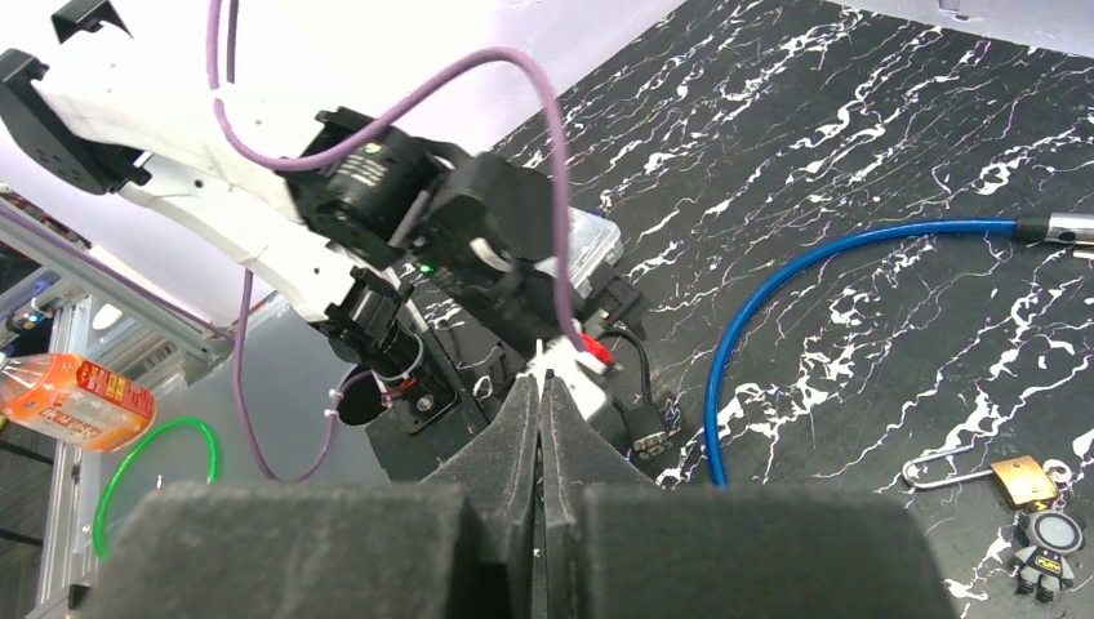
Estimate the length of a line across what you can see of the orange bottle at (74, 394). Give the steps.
Actual size ≈ 10.8 cm
Edge pixels: (57, 439), (87, 361)
Apparent size = √((87 - 57)² + (439 - 361)²) = 84 px
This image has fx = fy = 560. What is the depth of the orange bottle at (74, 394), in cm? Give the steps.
Depth = focal length · actual size / apparent size = 560 · 10.8 / 84 = 72.0 cm
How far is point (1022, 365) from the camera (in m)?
0.426
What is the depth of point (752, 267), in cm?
57.0
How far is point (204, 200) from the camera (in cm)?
46.1
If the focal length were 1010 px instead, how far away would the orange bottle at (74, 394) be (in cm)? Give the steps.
Depth = focal length · actual size / apparent size = 1010 · 10.8 / 84 = 129.9 cm
